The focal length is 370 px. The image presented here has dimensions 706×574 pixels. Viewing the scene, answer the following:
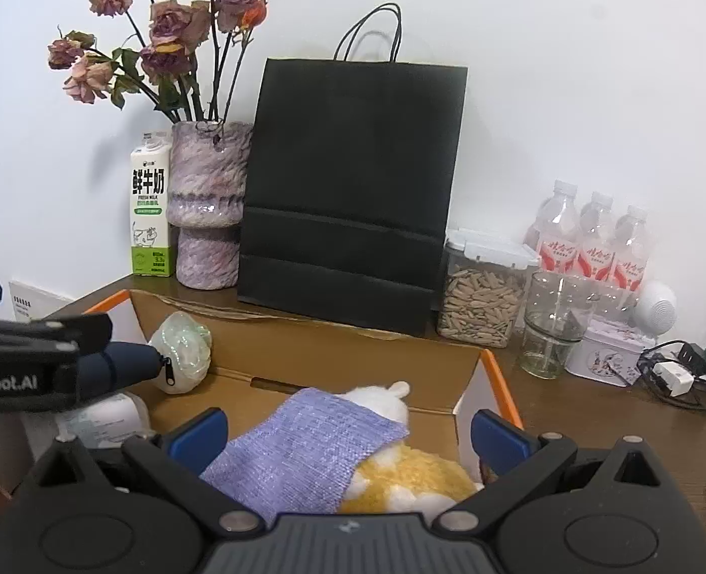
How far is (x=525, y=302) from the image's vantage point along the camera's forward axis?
0.429 metres

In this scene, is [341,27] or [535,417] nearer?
[535,417]

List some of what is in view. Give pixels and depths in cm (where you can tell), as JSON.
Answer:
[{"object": "pouch", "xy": [124, 360], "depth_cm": 20.8}, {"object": "tin", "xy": [606, 348], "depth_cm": 37.7}, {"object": "glass", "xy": [551, 322]}, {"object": "seed jar", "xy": [481, 296], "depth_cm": 42.4}, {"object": "purple knitted cloth", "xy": [310, 452], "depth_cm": 18.2}, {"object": "white roll", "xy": [103, 418], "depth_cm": 17.3}]

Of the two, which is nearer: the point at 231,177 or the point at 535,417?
the point at 535,417

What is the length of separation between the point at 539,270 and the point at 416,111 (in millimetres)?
234

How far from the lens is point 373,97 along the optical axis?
0.387m

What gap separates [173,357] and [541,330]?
38.3cm

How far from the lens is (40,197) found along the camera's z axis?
2.278 feet

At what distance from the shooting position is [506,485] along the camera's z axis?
0.064 metres

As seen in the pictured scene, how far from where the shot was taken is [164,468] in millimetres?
67

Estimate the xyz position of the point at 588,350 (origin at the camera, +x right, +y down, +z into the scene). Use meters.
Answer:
(0.287, 0.071, 0.386)

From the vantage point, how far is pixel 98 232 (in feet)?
2.204

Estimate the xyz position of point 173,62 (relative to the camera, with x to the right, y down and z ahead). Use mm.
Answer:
(-205, -268, 342)

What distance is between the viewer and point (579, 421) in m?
0.307

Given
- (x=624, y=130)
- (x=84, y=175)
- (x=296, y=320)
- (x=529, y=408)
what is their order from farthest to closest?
(x=84, y=175) > (x=624, y=130) > (x=529, y=408) > (x=296, y=320)

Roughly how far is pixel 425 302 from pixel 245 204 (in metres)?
0.254

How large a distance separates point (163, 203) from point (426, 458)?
20.04 inches

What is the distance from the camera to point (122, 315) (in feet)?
0.955
